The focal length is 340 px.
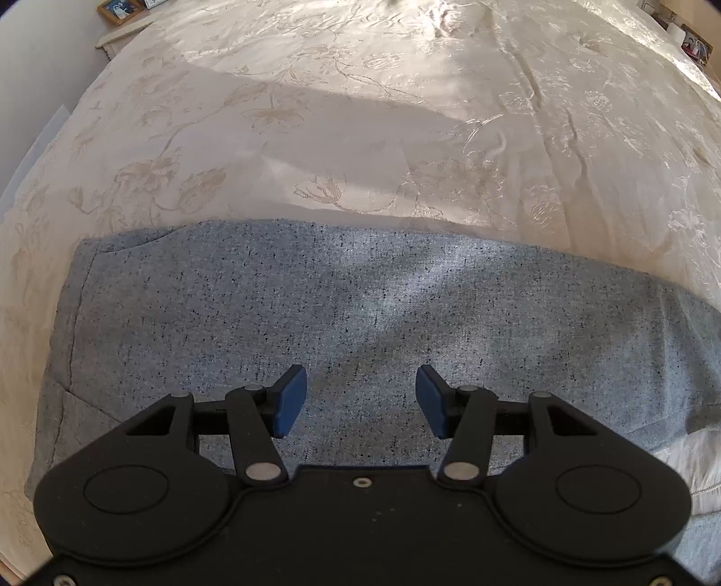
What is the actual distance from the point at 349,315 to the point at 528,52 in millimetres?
559

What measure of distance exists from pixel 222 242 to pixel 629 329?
394mm

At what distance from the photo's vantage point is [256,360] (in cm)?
24.9

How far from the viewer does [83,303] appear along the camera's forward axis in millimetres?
267

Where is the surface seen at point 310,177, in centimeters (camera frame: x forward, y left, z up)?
(30.9, 5.3, 11.4)

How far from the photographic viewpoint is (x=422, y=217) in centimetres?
28.9

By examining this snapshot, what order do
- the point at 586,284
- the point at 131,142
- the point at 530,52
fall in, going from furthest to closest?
the point at 530,52
the point at 131,142
the point at 586,284

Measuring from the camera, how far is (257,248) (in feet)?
0.920

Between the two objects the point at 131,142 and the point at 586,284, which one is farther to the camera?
the point at 131,142

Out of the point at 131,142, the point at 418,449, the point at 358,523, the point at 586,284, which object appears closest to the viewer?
the point at 358,523

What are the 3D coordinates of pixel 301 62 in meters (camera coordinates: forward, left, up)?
(0.398, 0.093, 0.340)

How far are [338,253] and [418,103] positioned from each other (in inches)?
8.88

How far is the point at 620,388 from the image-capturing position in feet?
0.744

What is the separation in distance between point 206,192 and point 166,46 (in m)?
0.566

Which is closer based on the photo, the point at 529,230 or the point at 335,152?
the point at 529,230

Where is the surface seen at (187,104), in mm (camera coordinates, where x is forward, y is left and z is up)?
(374, 256, 274)

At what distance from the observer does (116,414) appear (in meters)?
0.226

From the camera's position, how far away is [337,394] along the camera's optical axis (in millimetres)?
239

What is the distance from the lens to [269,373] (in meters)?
0.246

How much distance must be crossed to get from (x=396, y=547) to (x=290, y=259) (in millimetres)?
254

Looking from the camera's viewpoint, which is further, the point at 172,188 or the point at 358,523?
the point at 172,188

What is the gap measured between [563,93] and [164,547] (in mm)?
583

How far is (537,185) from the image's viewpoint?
30.1 centimetres
